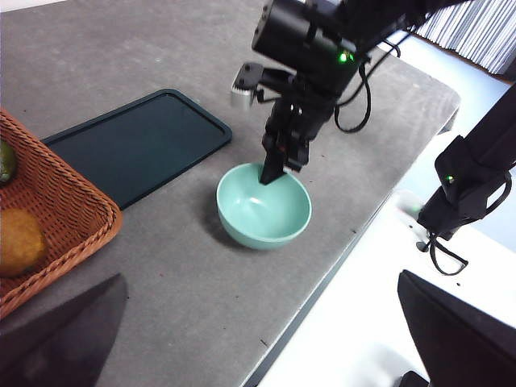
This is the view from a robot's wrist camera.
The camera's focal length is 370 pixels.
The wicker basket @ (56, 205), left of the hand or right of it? left
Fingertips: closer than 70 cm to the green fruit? yes
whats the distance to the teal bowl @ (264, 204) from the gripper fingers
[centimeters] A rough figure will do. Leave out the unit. 38
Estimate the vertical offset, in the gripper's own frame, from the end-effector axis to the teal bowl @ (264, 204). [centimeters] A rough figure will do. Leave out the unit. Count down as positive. 12
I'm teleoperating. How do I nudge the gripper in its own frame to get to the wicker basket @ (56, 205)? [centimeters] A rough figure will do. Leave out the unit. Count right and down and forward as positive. [-25, 9, 30]
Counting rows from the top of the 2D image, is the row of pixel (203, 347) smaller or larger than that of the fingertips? larger
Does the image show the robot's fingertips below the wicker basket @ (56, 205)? yes
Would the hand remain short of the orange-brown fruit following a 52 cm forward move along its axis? no
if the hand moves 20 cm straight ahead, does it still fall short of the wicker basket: yes
